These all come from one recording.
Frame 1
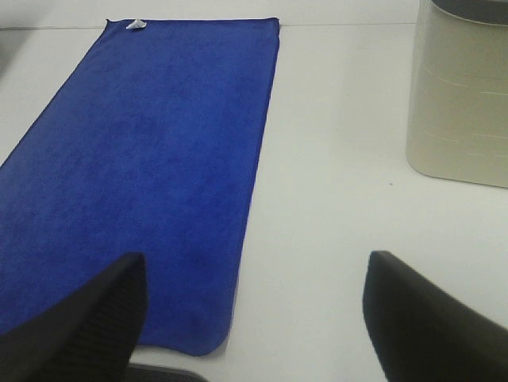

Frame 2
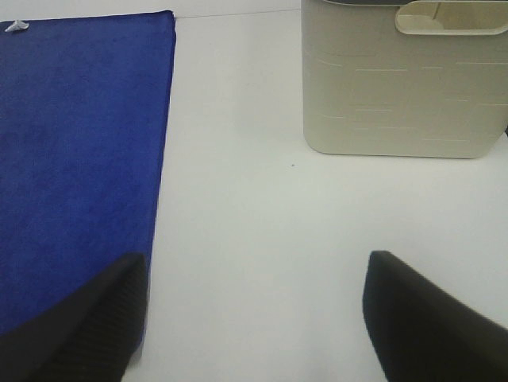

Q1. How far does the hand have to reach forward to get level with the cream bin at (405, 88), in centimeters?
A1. Measured along the approach axis, the fingertips are short of the cream bin at (405, 88) by 28.4 cm.

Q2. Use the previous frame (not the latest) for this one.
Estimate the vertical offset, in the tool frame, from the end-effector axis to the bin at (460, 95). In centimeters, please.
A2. To bring the jaws onto the bin at (460, 95) vertically in the wrist view, the gripper should travel 1.2 cm up.

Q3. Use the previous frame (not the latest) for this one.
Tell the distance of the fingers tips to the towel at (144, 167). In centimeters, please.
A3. Measured at the fingertips, my distance to the towel at (144, 167) is 40.9 cm.

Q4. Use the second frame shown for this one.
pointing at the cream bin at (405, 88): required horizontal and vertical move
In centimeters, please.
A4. Before approaching the cream bin at (405, 88), the arm must first move 15.1 cm to the right and 1.5 cm up.

